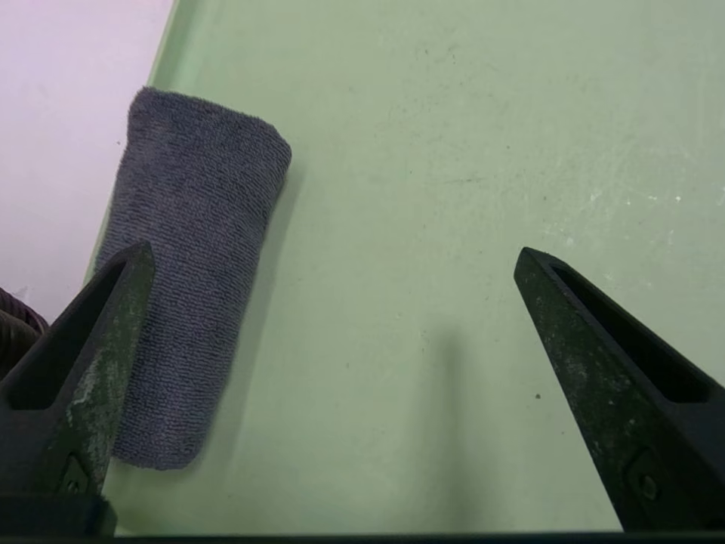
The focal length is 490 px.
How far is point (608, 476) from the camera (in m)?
0.088
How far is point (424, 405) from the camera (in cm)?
16.8
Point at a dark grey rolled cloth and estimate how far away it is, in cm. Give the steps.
Location: (195, 250)
Endpoints: (117, 455), (218, 105)
Span in pixels = √((218 − 117)² + (455 − 105)²) = 364 px
Real span ≈ 12.0 cm
Distance from the camera = focal length × real span ÷ span in pixels = 490 × 12.0 ÷ 364 = 16.2 cm
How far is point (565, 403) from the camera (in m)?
0.156
